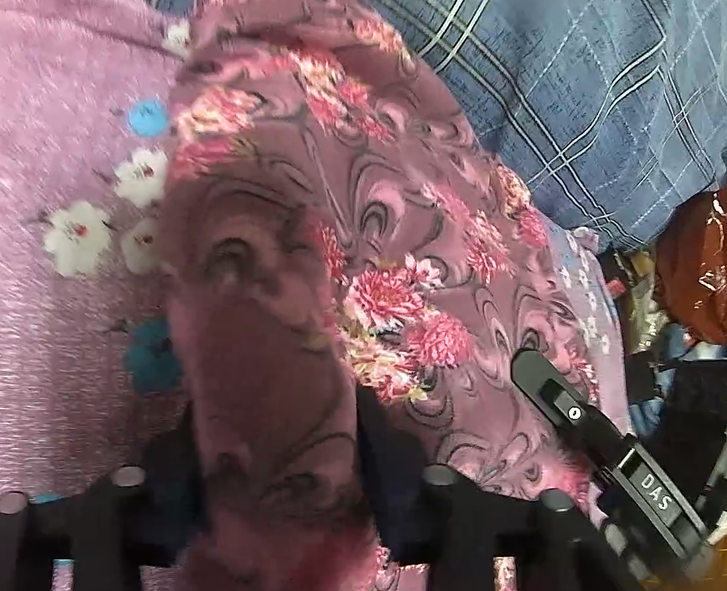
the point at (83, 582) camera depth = 0.04 m.
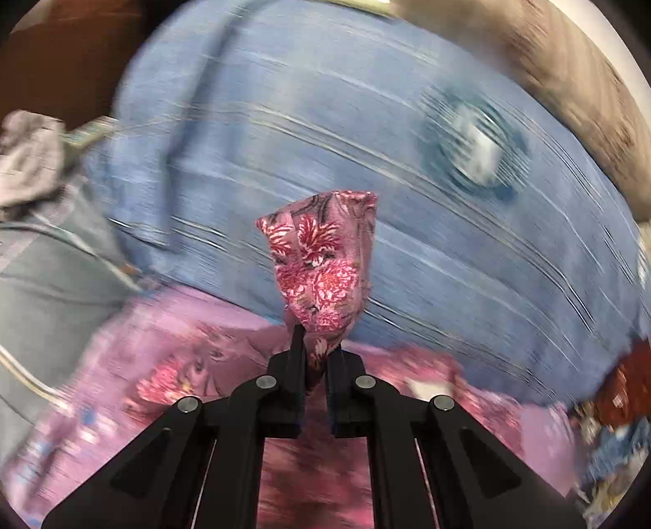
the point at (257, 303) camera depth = 0.30 m.
